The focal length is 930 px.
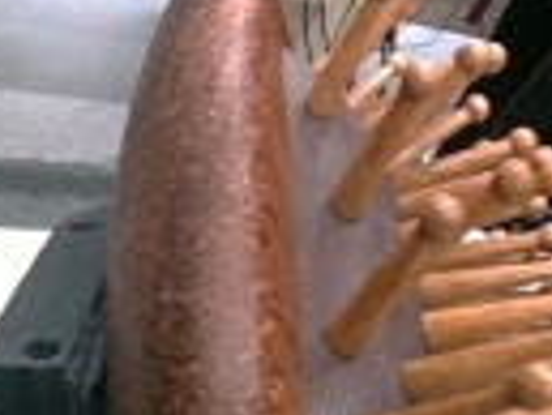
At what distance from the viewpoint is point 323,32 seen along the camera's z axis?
5.254 ft

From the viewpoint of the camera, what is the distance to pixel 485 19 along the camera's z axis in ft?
5.554

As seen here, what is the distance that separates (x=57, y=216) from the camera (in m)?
1.388

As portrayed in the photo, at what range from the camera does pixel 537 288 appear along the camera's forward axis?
0.103 meters

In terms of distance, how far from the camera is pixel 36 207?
1.387 m

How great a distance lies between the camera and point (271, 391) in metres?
0.067

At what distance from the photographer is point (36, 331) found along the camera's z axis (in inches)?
3.26

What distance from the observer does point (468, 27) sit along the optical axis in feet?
5.581

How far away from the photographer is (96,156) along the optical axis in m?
1.538
